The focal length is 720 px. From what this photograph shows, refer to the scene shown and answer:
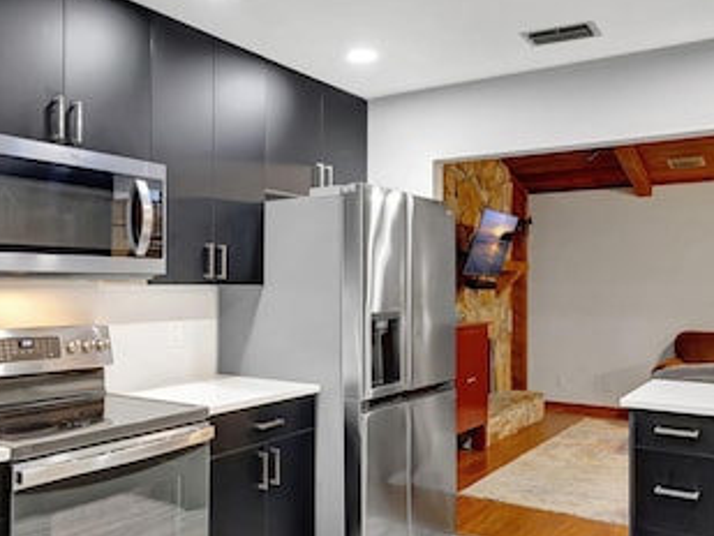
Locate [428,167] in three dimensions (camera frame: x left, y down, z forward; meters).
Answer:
(-0.40, -0.58, 4.10)

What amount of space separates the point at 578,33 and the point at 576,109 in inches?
21.8

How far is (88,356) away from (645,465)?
2.21 m

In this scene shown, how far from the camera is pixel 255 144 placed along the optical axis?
134 inches

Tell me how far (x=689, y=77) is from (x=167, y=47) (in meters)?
2.36

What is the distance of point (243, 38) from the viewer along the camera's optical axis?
3200 millimetres

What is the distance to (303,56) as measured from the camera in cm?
348

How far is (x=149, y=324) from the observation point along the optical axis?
3190 mm

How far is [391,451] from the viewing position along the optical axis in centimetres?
332

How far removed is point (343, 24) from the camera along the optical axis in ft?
10.0

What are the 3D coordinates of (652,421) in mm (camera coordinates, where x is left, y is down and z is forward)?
(-1129, 586, 2809)

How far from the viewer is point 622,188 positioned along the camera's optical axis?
7.64 metres

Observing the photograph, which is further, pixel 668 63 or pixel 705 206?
pixel 705 206

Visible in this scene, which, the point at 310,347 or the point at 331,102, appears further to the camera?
the point at 331,102

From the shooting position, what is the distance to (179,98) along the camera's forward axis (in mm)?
2986

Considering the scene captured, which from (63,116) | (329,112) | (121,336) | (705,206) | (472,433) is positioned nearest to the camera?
(63,116)

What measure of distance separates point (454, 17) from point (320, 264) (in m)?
1.20

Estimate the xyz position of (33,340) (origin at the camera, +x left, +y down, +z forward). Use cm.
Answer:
(119, 26, 259)

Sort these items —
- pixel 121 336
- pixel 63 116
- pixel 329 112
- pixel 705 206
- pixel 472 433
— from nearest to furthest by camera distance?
pixel 63 116 → pixel 121 336 → pixel 329 112 → pixel 472 433 → pixel 705 206

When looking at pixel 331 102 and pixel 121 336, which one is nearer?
pixel 121 336

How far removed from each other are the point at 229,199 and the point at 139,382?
90 cm

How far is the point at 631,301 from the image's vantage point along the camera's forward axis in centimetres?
753

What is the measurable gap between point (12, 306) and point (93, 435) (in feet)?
2.43
